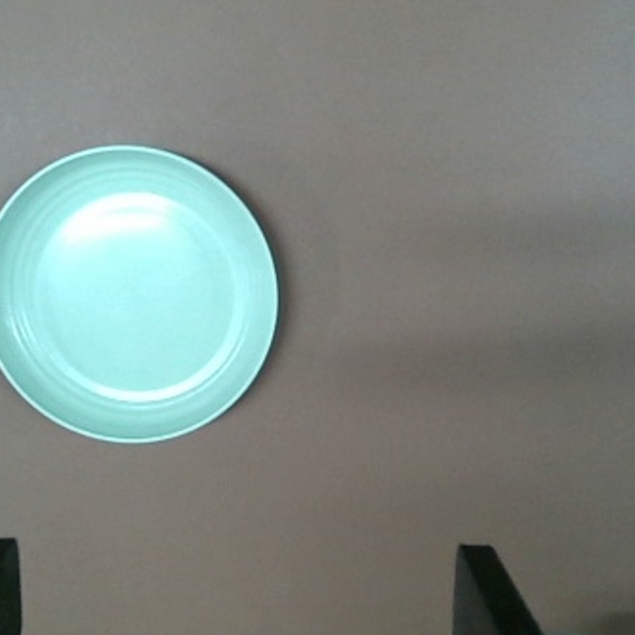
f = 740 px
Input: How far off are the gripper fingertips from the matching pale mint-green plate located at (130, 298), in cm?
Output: Estimated at 36.4 cm.
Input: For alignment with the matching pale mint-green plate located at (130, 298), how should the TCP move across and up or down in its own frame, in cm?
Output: Move 9.7 cm to the left and 3.4 cm up.
